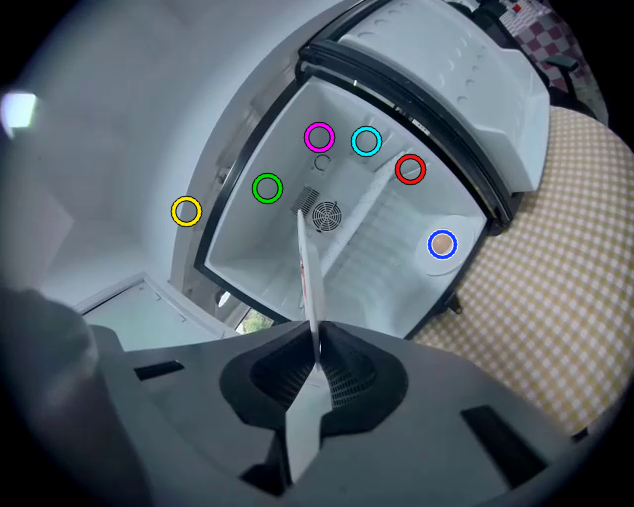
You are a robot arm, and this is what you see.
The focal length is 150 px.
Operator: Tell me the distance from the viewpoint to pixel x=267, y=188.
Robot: 284 mm
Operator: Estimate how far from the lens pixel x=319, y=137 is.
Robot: 313 mm
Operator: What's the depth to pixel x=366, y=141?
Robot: 256 mm
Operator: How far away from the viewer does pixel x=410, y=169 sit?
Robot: 254 mm
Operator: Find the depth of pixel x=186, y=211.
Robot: 1075 mm
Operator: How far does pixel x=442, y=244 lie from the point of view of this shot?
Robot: 274 mm
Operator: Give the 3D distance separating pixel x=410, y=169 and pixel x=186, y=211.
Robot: 1641 mm
